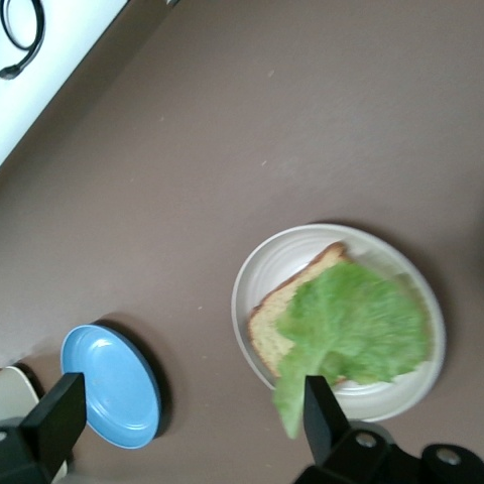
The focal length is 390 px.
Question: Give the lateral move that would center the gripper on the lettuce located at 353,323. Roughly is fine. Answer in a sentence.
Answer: The lateral shift required before the jaws line up with the lettuce located at 353,323 is 12 centimeters right.

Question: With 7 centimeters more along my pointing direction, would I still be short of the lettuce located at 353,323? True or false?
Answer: true

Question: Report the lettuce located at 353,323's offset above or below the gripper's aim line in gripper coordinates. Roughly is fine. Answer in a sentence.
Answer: The TCP, moving up or down in the gripper frame to center on the lettuce located at 353,323, needs to go 3 centimeters down.

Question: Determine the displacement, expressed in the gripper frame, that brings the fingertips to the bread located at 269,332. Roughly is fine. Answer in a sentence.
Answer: The hand-frame displacement from the fingertips to the bread located at 269,332 is 6 centimeters right, 6 centimeters down and 23 centimeters forward.

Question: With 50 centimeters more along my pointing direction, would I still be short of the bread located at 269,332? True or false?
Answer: false

